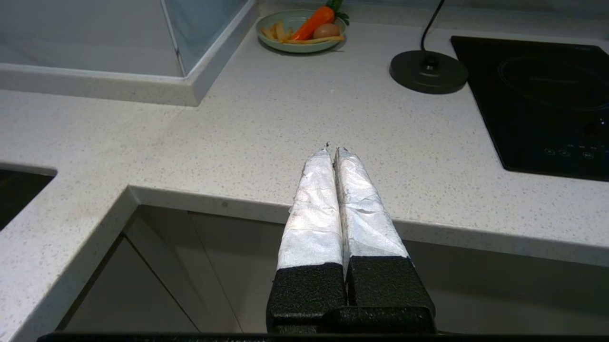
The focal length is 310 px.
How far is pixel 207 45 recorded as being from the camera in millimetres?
551

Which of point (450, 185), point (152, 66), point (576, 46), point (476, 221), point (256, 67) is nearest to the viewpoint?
point (476, 221)

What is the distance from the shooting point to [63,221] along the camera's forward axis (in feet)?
1.178

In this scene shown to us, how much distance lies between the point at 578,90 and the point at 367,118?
15.49 inches

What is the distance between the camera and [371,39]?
0.693 metres

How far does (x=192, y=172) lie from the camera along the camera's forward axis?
41.2 centimetres

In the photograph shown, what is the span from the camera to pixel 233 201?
385 mm

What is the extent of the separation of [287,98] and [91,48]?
0.311 metres

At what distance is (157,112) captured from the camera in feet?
1.644

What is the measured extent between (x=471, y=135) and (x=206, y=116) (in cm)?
40.8

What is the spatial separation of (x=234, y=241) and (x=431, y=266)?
30.5 cm

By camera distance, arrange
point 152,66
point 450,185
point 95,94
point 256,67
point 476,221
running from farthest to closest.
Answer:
1. point 256,67
2. point 95,94
3. point 152,66
4. point 450,185
5. point 476,221

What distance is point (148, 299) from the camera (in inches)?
20.27

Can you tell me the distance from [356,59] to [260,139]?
0.305 meters

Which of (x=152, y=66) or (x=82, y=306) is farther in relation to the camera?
(x=152, y=66)

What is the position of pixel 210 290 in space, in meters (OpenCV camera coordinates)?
(-0.204, 0.250, 0.675)

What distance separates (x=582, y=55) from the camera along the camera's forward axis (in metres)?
0.632

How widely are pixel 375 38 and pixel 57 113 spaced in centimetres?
63.1

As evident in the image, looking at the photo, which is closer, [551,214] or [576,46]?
[551,214]

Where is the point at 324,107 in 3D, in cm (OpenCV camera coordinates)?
(3.4, -11.4, 51.3)

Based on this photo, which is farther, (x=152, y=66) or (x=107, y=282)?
(x=152, y=66)

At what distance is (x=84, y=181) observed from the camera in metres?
0.402

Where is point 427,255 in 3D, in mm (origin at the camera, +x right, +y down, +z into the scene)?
(176, 113, 440)
